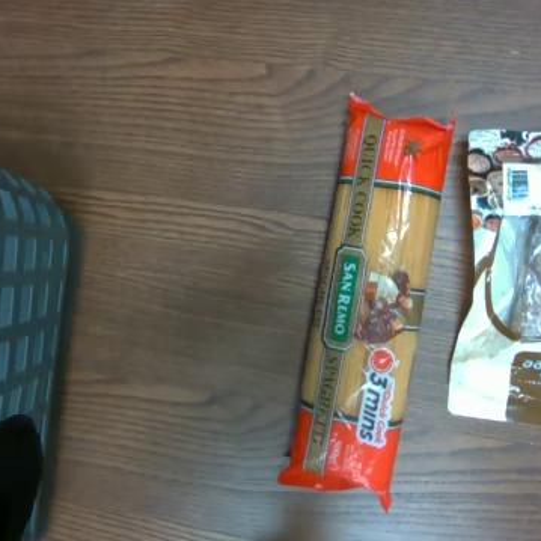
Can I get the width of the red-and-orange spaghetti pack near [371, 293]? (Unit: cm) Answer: Approx. 8.0 centimeters
